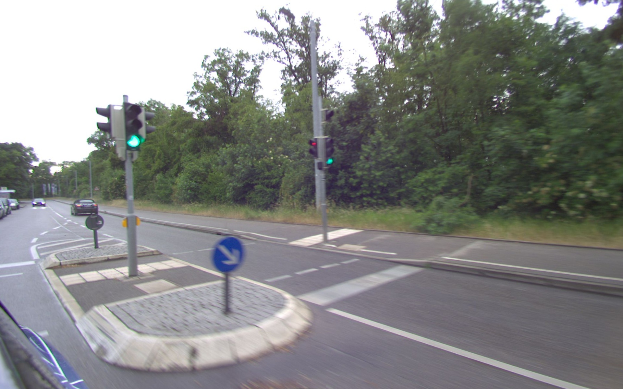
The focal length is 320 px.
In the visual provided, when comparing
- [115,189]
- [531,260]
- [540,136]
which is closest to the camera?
[531,260]

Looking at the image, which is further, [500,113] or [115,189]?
[115,189]

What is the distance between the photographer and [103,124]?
5795 millimetres

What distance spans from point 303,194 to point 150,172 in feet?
96.6

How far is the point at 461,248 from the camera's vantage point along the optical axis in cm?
785

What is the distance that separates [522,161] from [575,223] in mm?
2256

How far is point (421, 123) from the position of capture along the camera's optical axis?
48.2 feet

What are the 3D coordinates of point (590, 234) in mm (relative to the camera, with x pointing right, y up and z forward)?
(6617, -936, 7555)

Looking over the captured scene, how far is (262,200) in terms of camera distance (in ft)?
62.5

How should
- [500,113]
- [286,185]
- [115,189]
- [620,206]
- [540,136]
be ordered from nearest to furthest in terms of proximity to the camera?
[620,206] → [540,136] → [500,113] → [286,185] → [115,189]

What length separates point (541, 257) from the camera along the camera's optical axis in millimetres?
6628

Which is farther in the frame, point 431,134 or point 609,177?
point 431,134

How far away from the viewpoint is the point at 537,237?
27.3 feet

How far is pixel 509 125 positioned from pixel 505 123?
0.34 m

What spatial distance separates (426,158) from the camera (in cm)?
1457

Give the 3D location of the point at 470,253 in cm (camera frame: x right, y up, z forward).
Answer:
(373, -132, 737)

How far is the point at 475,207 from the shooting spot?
502 inches

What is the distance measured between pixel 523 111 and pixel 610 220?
4.80 metres

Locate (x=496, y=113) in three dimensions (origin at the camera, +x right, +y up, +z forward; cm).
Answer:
(825, 337, 1409)

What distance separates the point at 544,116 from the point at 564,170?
11.8 ft

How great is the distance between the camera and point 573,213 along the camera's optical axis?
31.1 feet

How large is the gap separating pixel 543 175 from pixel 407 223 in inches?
180

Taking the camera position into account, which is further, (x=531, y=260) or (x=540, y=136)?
(x=540, y=136)
